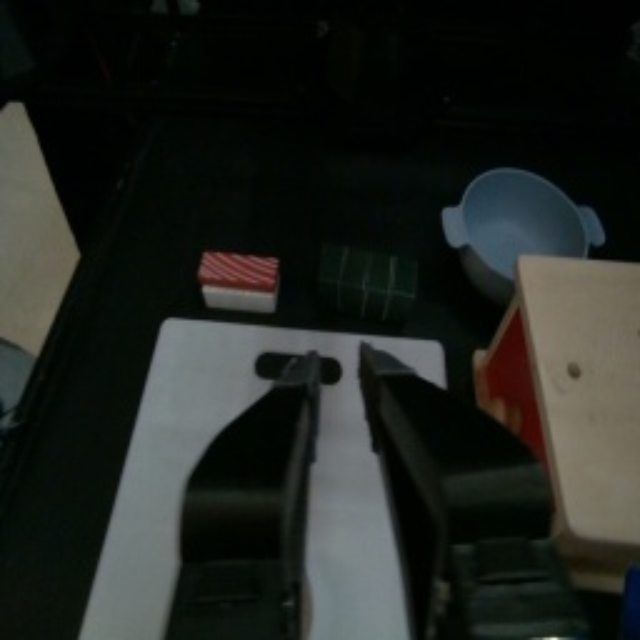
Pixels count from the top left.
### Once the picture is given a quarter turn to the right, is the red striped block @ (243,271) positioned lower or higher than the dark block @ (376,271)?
Higher

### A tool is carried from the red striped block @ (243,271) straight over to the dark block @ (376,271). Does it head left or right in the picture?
Right

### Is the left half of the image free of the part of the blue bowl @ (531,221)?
Yes

